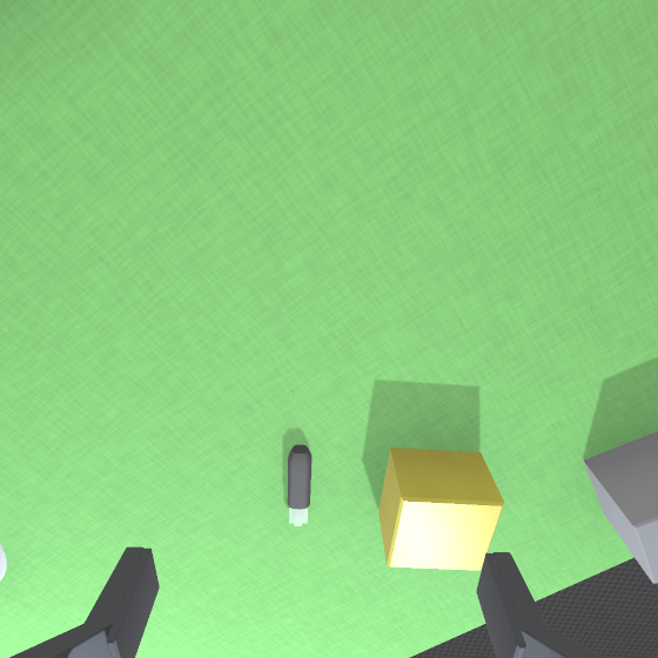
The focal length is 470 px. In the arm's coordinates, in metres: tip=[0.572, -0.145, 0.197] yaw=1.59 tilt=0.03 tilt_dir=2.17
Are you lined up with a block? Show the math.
Block: pixel (437, 509)
Spot straight below the gripper: (317, 354)
Error right in the picture ~ 0.064 m
Error up in the picture ~ -0.070 m
Picture right, in the arm's axes = (cos(yaw), sin(yaw)) = (cos(1.59), sin(1.59)) = (-0.019, 1.000)
Picture up, in the arm's axes = (-sin(yaw), cos(yaw)) = (-1.000, -0.019)
Move = error right * picture right + error up * picture up = 0.064 * (-0.019, 1.000) + (-0.070) * (-1.000, -0.019) = (0.069, 0.065) m
New position = tip + move = (0.572, -0.145) + (0.069, 0.065) = (0.641, -0.080) m
Distance to move = sqrt(0.069**2 + 0.065**2) = 0.095 m
Lined up (within 0.02 m)? 0.095 >= 0.02, so no
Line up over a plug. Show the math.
Plug: pixel (299, 484)
Spot straight below the gripper: (317, 354)
Error right in the picture ~ -0.011 m
Error up in the picture ~ -0.082 m
Picture right, in the arm's axes = (cos(yaw), sin(yaw)) = (cos(1.59), sin(1.59)) = (-0.019, 1.000)
Picture up, in the arm's axes = (-sin(yaw), cos(yaw)) = (-1.000, -0.019)
Move = error right * picture right + error up * picture up = -0.011 * (-0.019, 1.000) + (-0.082) * (-1.000, -0.019) = (0.082, -0.009) m
New position = tip + move = (0.572, -0.145) + (0.082, -0.009) = (0.654, -0.154) m
Distance to move = sqrt(0.082**2 + (-0.009)**2) = 0.082 m
Lined up before the move (within 0.02 m)? 0.082 >= 0.02, so no
